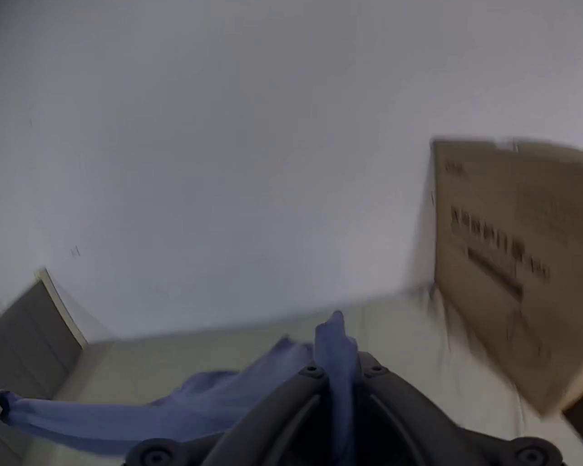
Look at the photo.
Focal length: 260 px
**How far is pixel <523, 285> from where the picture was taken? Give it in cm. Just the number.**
35.0

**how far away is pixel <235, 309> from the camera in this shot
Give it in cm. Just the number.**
83.2

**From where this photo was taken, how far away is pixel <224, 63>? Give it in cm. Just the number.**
58.0

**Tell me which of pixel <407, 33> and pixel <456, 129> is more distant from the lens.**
pixel <456, 129>

